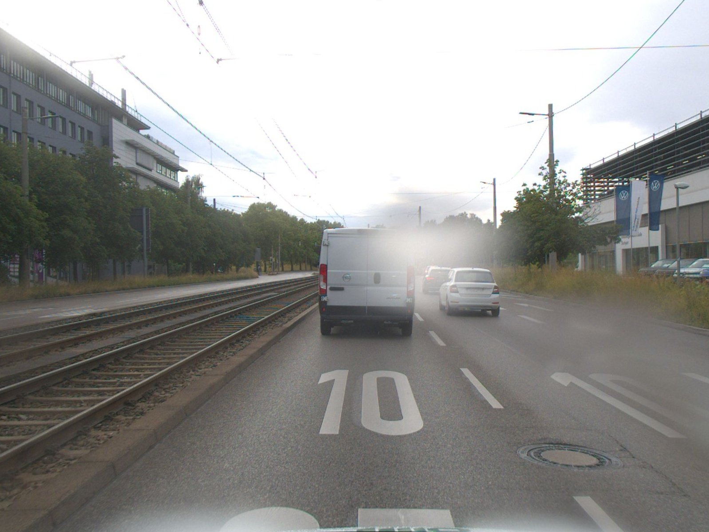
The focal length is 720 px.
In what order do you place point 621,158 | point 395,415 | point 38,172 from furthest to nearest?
1. point 621,158
2. point 38,172
3. point 395,415

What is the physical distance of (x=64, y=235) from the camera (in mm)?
45784

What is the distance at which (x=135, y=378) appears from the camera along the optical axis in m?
9.94

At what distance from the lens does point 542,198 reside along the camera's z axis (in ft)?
136

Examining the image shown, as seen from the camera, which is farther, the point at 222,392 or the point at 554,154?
the point at 554,154

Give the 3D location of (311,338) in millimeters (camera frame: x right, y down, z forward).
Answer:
(-869, 1403, 14611)

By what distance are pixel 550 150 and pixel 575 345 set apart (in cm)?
3495

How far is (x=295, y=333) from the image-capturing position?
15545mm

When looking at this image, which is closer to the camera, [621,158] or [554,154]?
[554,154]

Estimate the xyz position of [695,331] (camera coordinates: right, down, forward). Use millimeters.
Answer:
(8387, 1534, 17365)

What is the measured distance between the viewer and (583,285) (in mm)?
29053

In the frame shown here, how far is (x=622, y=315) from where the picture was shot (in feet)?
73.9

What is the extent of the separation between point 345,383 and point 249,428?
2.66 meters

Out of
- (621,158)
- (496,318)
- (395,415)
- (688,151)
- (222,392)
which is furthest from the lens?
(621,158)

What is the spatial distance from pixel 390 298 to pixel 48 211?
126 feet

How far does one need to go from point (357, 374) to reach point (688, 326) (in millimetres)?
11775

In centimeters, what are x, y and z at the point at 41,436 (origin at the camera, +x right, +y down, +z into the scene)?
(-289, 150, 672)

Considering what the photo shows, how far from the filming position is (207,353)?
11799mm

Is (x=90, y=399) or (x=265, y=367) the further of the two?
(x=265, y=367)

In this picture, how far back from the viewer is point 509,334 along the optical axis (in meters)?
16.1

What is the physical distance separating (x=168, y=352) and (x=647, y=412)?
28.1ft

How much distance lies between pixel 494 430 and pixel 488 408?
3.23ft

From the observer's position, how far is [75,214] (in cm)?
4951
